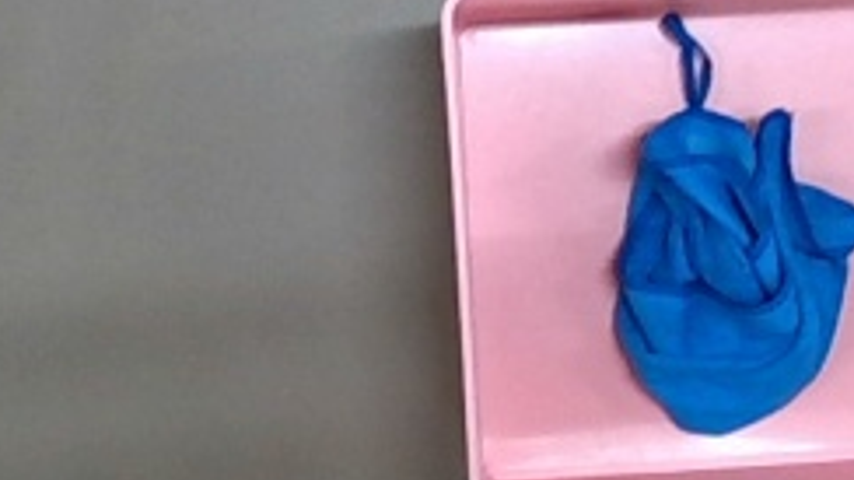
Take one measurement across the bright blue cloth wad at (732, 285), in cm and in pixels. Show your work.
Real span ≈ 14.7 cm
Endpoints: (704, 433), (766, 117)
Span in pixels = √((766 − 704)² + (433 − 117)²) = 322 px
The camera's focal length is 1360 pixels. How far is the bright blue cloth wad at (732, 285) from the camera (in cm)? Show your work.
Depth = focal length × real span / span in pixels = 1360 × 14.7 / 322 = 62.1 cm
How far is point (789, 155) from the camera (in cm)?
60.2
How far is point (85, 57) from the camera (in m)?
0.621
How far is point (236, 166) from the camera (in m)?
0.626
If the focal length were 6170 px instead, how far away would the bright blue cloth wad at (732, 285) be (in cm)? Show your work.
Depth = focal length × real span / span in pixels = 6170 × 14.7 / 322 = 281.7 cm
